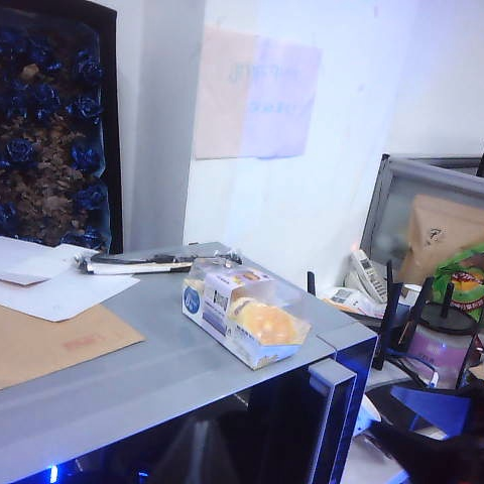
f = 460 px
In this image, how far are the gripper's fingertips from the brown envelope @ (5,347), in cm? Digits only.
36.4
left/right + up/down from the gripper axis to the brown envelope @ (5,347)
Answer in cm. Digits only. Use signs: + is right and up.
[-20.0, -19.1]
